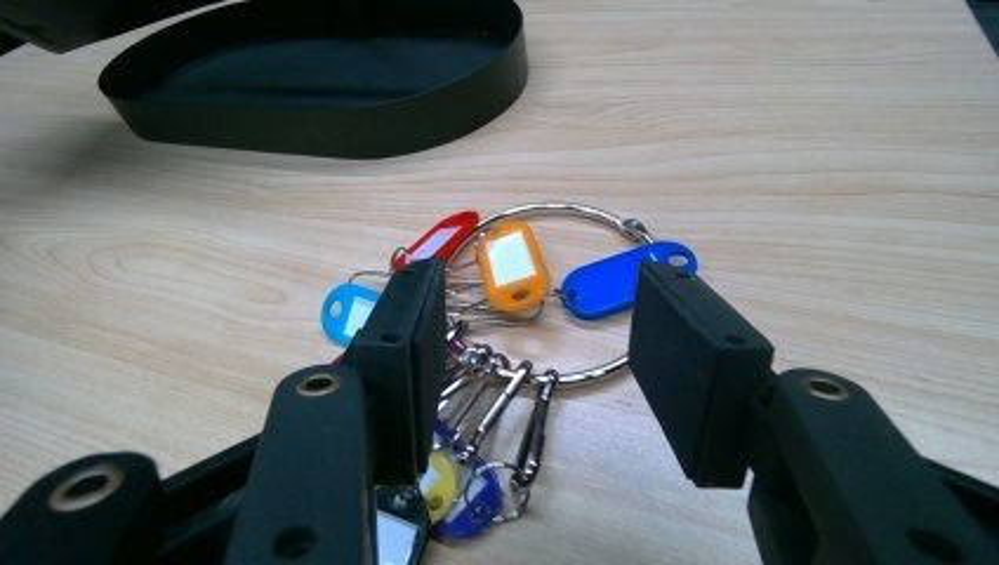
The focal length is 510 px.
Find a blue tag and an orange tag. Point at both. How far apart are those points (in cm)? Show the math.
Blue tag: pixel (347, 304), depth ~ 18.6 cm
Orange tag: pixel (507, 253), depth ~ 18.3 cm
Offset in the image plane ~ 6.1 cm
Depth offset = 18.6 - 18.3 = 0.3 cm
Total distance = sqrt(offset in the image plane**2 + depth offset**2) = sqrt(6.1**2 + 0.3**2) = 6.1 cm
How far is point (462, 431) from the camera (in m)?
0.151
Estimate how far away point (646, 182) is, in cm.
22.3
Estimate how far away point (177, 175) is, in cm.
28.9
